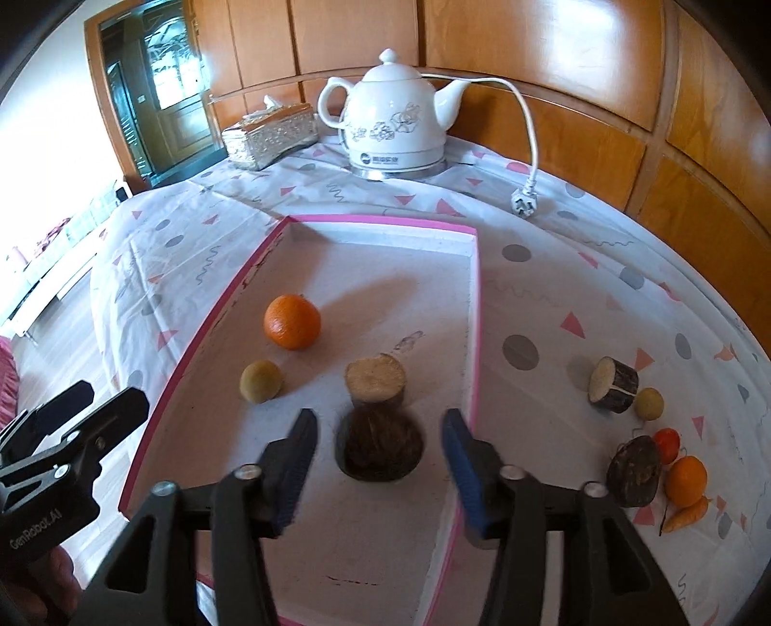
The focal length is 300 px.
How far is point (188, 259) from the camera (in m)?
0.306
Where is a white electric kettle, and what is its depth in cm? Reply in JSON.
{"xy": [395, 116], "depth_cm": 30.1}
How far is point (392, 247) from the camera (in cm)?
27.0
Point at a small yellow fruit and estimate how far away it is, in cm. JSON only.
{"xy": [260, 381], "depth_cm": 17.0}
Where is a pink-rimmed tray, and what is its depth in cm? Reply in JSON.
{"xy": [476, 313], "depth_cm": 18.4}
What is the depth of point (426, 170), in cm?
37.3
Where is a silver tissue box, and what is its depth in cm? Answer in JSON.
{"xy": [270, 135], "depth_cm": 44.4}
